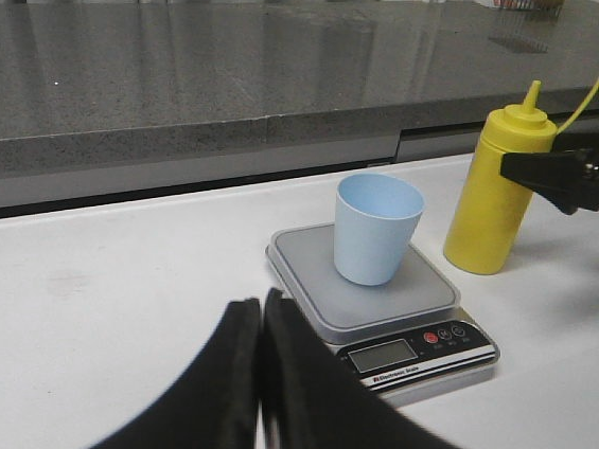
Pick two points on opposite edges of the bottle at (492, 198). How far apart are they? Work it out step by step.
Real size ≈ 19.8 cm
Opposite edges: (465, 269), (539, 82)
Size in pixels = √((539 − 465)² + (269 − 82)²) = 201 px
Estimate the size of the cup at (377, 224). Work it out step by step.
Real size ≈ 10.2 cm
Opposite edges: (373, 285), (382, 173)
Size in pixels = √((382 − 373)² + (285 − 173)²) = 112 px
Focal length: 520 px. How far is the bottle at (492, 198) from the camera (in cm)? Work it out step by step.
Depth = focal length × real size ÷ size in pixels = 520 × 19.8 ÷ 201 = 51.2 cm
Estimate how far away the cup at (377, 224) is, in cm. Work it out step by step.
Depth = focal length × real size ÷ size in pixels = 520 × 10.2 ÷ 112 = 47.4 cm
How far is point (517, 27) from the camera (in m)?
1.153
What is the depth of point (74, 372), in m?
0.417
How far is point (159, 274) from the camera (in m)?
0.523
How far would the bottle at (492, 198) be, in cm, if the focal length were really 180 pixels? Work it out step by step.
Depth = focal length × real size ÷ size in pixels = 180 × 19.8 ÷ 201 = 17.7 cm
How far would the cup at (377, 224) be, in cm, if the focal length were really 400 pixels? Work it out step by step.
Depth = focal length × real size ÷ size in pixels = 400 × 10.2 ÷ 112 = 36.4 cm
